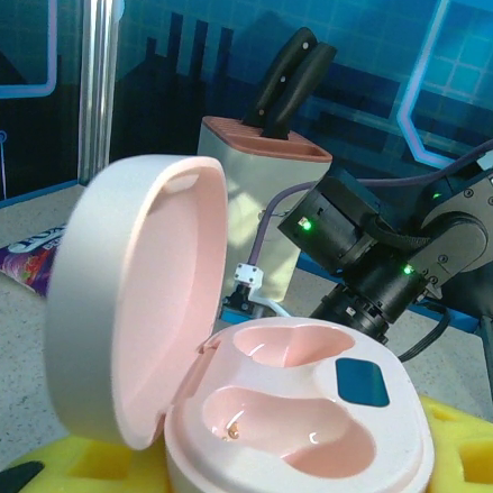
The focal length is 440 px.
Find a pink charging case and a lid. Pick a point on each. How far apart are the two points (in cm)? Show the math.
Pink charging case: at (291, 423), depth ≈ 6.4 cm
Lid: at (156, 292), depth ≈ 7.6 cm
Difference in the image plane ≈ 3.0 cm
Depth difference = 7.6 − 6.4 = 1.2 cm
Straight-line distance = √(difference in the image plane² + depth difference²) = √(3.0² + 1.2²) = 3.2 cm
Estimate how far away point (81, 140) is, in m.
0.763
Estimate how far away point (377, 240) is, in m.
0.334
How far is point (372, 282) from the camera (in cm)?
34.7
